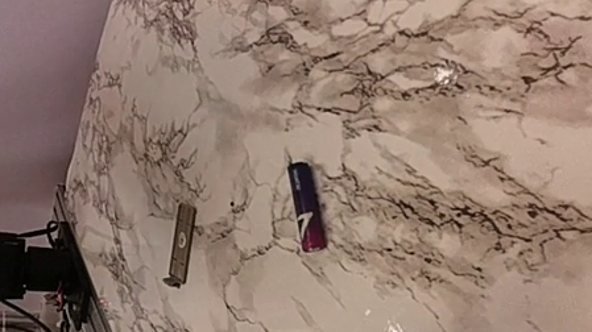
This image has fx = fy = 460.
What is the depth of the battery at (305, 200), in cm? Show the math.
True span ≈ 4.3 cm
Opposite edges: (299, 162), (315, 250)
Apparent span = sqrt((315 - 299)^2 + (250 - 162)^2) = 89 px
Distance from the camera = focal length * true span / apparent span = 460 * 4.3 / 89 = 22.2 cm
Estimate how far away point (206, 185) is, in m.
0.31
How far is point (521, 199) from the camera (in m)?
0.13
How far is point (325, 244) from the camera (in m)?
0.20
